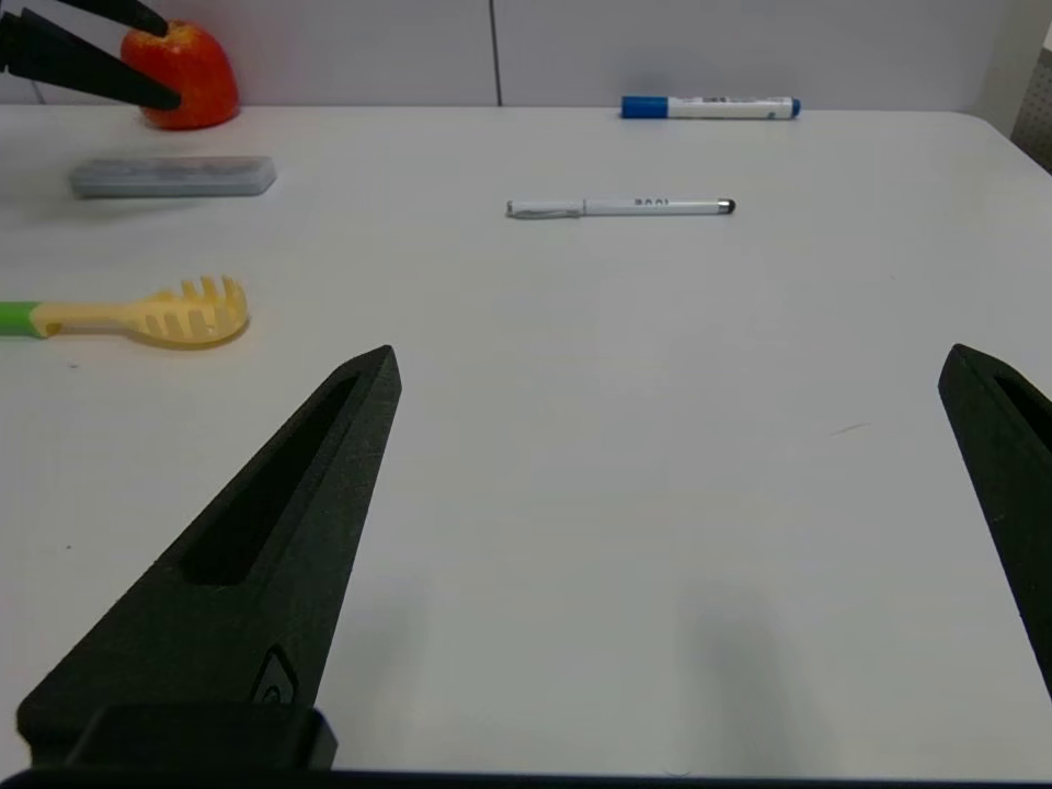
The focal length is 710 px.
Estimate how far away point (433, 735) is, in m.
0.185
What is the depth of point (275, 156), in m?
0.520
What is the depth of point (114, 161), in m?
0.470
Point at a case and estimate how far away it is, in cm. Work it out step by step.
Pixel: (174, 176)
Edge pixels: (68, 178), (276, 176)
Size in the image = √((276 − 68)² + (178 − 176)²) = 208 px
Real size ≈ 12.9 cm
Depth = focal length × real size / size in the image = 710 × 12.9 / 208 = 44.0 cm
